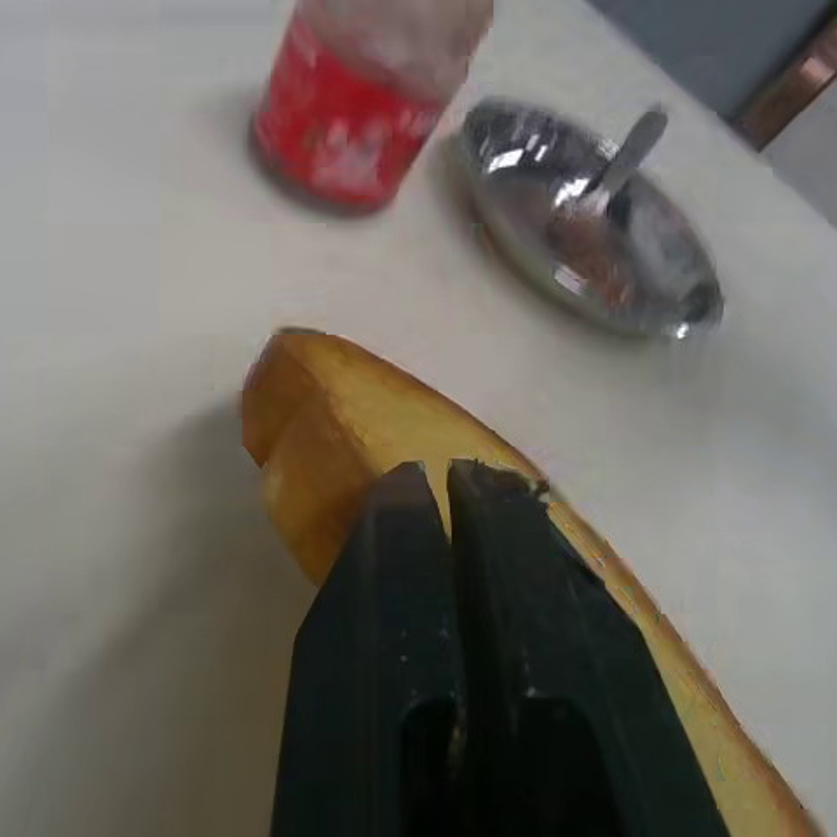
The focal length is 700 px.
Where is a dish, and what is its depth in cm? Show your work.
Location: (593, 227)
Opposite edges: (473, 111), (690, 335)
Size in the image = sqrt((690 - 473)**2 + (335 - 111)**2) = 312 px
Physical size ~ 13.9 cm
Depth = focal length * physical size / size in the image = 700 * 13.9 / 312 = 31.2 cm
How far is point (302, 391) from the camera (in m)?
0.125
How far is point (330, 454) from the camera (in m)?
0.112
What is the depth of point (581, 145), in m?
0.350
